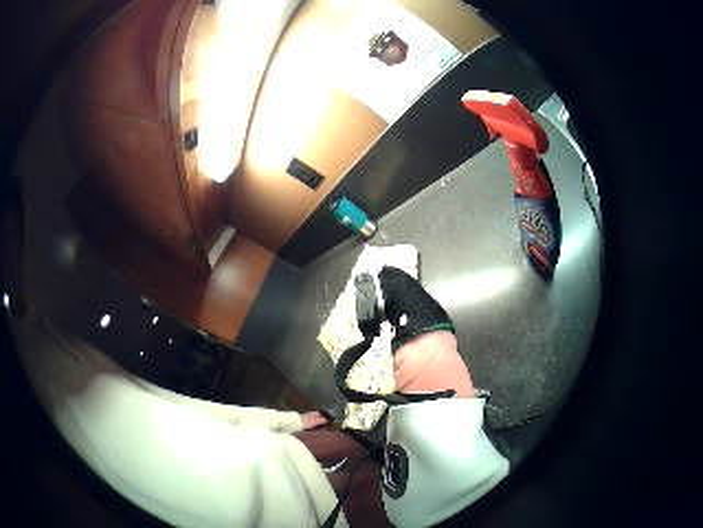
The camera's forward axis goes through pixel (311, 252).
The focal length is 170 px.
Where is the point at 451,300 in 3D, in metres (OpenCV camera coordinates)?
(0.244, 0.084, 0.238)

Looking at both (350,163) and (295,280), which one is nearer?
(350,163)

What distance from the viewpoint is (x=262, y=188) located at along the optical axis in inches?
26.33

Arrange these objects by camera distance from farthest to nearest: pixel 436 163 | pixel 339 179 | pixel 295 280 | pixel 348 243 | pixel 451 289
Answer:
1. pixel 295 280
2. pixel 348 243
3. pixel 339 179
4. pixel 436 163
5. pixel 451 289

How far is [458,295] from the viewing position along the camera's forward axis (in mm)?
231

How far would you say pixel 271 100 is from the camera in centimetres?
36.5

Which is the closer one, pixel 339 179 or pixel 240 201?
pixel 339 179

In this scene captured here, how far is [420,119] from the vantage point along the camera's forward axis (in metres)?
0.30

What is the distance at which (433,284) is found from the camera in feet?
0.94

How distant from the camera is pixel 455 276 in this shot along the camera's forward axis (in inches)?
9.92

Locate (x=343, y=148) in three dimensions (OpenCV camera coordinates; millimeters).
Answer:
(93, -306, 447)

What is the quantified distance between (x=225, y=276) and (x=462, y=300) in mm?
1053

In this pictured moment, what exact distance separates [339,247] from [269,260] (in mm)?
500

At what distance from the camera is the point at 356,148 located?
0.43m

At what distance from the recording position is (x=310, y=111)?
37.5 cm

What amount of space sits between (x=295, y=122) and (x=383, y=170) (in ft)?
0.96

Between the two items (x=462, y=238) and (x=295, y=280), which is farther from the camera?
(x=295, y=280)

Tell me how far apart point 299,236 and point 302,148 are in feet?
1.47

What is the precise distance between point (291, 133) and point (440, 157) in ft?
1.43

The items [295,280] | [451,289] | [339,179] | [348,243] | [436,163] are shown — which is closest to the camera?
[451,289]

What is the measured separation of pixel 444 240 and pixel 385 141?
0.29 meters

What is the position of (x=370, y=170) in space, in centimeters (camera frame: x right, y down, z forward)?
(17.5, -24.8, 46.8)

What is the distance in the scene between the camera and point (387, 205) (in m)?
0.55
